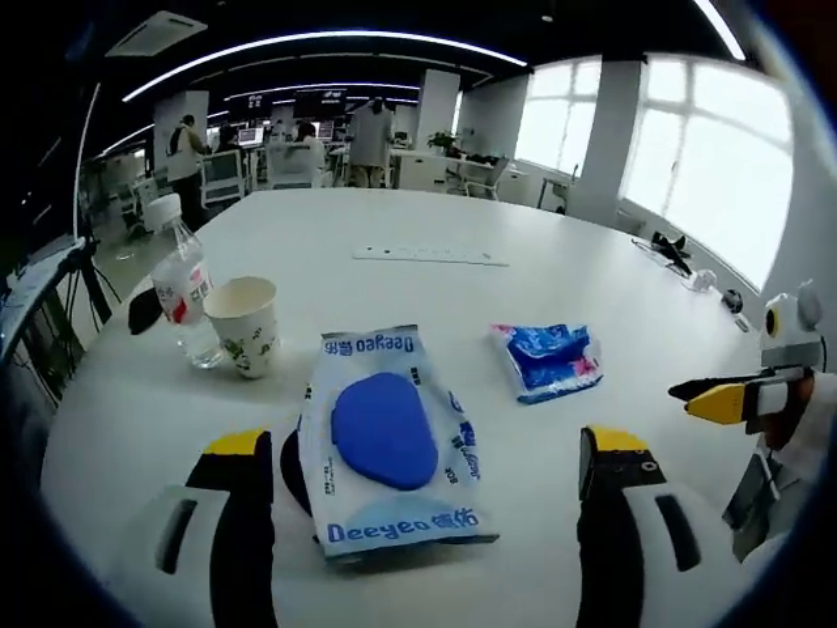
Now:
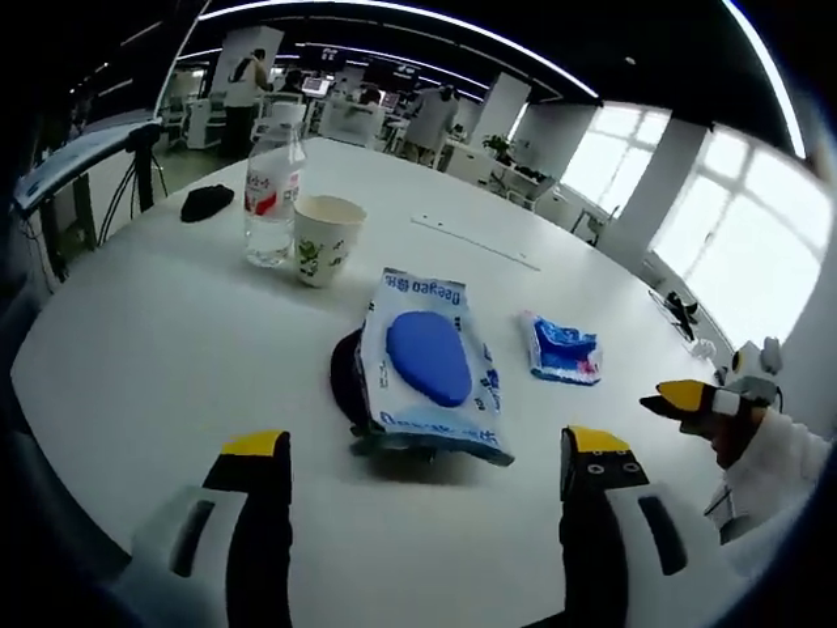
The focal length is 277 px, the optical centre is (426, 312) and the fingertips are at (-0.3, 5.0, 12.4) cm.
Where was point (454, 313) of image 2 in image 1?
[409, 364]
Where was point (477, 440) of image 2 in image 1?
[451, 527]
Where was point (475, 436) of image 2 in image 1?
[448, 520]
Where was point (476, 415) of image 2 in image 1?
[448, 491]
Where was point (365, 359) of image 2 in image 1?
[305, 465]
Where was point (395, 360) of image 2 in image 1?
[343, 451]
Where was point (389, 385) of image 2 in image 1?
[336, 488]
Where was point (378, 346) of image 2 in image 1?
[321, 440]
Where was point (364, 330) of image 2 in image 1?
[300, 428]
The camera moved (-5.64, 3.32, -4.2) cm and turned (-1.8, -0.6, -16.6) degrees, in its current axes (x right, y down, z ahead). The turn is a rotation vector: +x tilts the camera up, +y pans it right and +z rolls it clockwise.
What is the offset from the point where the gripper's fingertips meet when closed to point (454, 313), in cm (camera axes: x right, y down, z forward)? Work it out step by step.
In image 1: (409, 364)
Lens distortion: small
With the camera's turn undone = (409, 364) rotated by (1.8, 0.6, 16.6) degrees = (399, 349)
Disparity in x = 399 − 454 = -55 px
Pixels from centre = 399 − 426 = -27 px
Depth = (focal length × move right − pixels from centre × move ahead) ÷ disparity = (277 × (-5.64) − (-27) × (-4.2)) ÷ (-55) = (-1562.28 − 113.4) ÷ (-55) = -1675.68 ÷ (-55) = 30.5 cm
Right of the camera = (x − centre x) × depth ÷ focal length = (454 − 426) × 30.5 ÷ 277 = 3.1 cm
Down from the camera = (y − centre y) × depth ÷ focal length = (313 − 312) × 30.5 ÷ 277 = 0.1 cm
Offset = (right, down, depth) − fingertips = (3.1, 0.1, 30.5) − (-0.3, 5.0, 12.4) = (3.4, -4.9, 18.1) cm
Would closing now pinch that exact spot? no
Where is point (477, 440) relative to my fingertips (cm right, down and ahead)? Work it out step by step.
In image 1: (451, 527)
Lens distortion: too large to triangulate
Depth by eye ≈ 16.2 cm
Right of the camera ≈ 3.3 cm
Down from the camera ≈ 8.2 cm
Offset = (right, down, depth) − fingertips = (3.3, 8.2, 16.2) − (-0.3, 5.0, 12.4) = (3.6, 3.2, 3.8) cm
Would closing now pinch that exact spot? no
